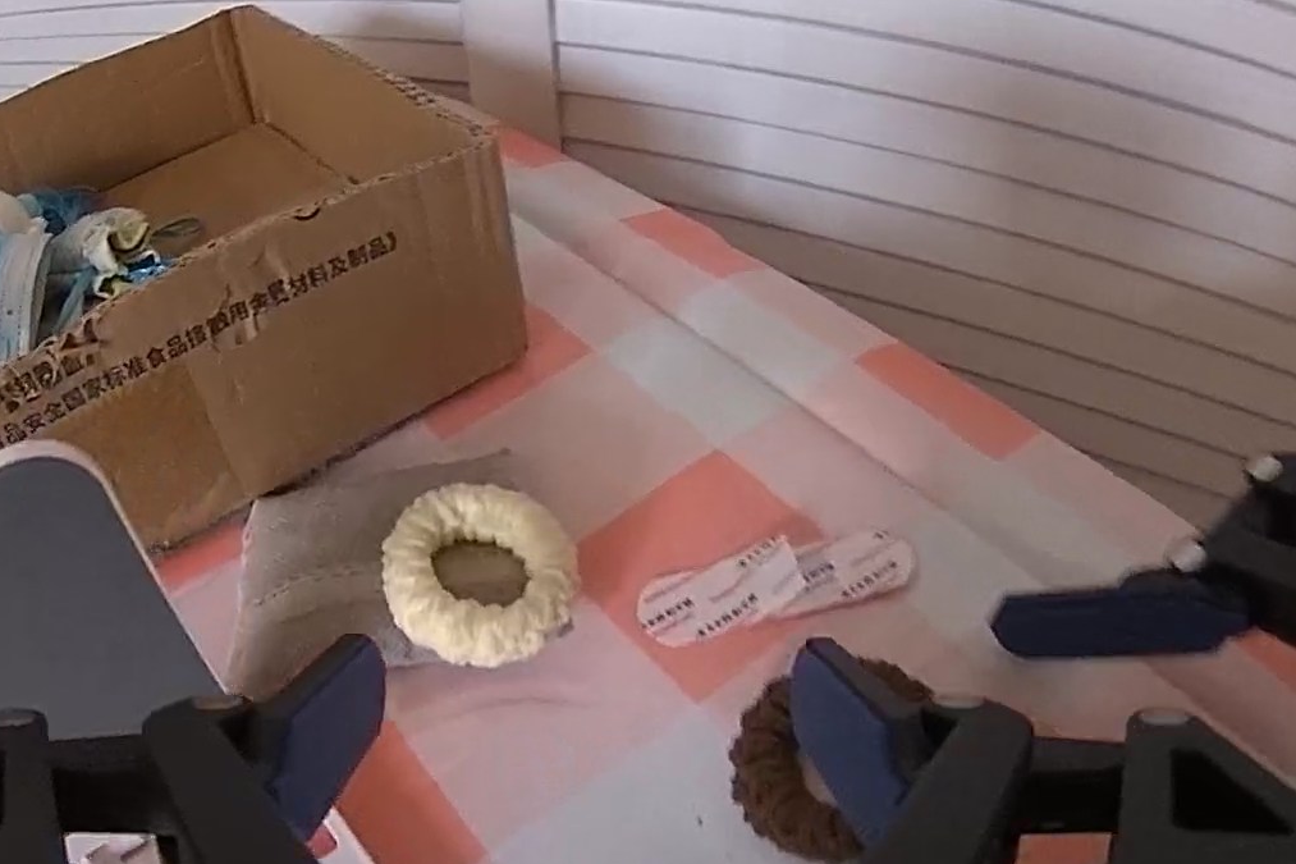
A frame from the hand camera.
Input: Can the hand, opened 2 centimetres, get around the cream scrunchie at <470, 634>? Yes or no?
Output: No.
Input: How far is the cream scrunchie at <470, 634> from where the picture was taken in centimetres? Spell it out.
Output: Nineteen centimetres.
